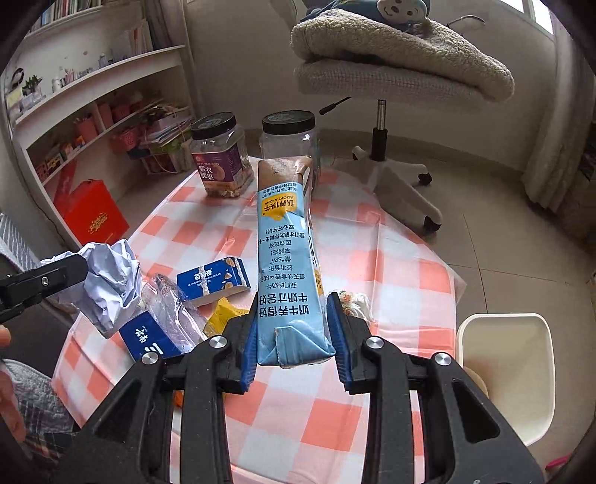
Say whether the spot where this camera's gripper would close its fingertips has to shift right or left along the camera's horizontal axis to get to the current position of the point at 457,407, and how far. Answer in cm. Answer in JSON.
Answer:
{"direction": "right", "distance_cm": 4.5}

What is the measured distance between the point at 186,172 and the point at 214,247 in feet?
3.399

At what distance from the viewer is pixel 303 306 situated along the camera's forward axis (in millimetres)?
93

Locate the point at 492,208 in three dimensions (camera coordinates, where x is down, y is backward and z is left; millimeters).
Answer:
(-161, -768, -897)

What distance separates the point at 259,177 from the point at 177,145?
126.6 cm

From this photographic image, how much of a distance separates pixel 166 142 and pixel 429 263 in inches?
49.88

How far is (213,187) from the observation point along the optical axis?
464mm

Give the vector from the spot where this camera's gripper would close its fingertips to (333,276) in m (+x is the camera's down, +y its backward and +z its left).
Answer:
(0.010, -0.193, -0.050)

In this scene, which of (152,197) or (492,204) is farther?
(152,197)

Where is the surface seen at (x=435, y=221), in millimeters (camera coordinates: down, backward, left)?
(-73, -658, -452)

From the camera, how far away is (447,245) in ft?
2.167

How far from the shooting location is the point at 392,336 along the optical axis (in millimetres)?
250

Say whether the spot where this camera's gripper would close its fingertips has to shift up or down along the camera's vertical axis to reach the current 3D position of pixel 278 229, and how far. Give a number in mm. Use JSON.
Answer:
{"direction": "up", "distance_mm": 43}

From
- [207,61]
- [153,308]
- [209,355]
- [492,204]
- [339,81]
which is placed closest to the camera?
[209,355]

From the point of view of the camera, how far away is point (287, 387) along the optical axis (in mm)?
223

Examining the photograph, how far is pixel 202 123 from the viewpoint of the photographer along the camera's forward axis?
37.8cm

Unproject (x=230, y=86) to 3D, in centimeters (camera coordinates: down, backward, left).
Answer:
(-90.8, -105.6, 39.3)

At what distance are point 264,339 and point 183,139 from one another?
1.355 m

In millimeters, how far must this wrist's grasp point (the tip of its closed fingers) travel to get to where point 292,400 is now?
161

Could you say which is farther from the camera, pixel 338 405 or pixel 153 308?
pixel 153 308

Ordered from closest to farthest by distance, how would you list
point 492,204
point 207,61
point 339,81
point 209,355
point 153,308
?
1. point 209,355
2. point 153,308
3. point 339,81
4. point 492,204
5. point 207,61

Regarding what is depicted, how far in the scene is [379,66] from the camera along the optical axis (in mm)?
337

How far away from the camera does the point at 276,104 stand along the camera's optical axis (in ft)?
3.648

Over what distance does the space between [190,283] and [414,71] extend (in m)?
0.569

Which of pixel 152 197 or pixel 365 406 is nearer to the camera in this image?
pixel 365 406

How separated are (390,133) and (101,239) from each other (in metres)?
1.531

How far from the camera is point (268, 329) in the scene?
0.089m
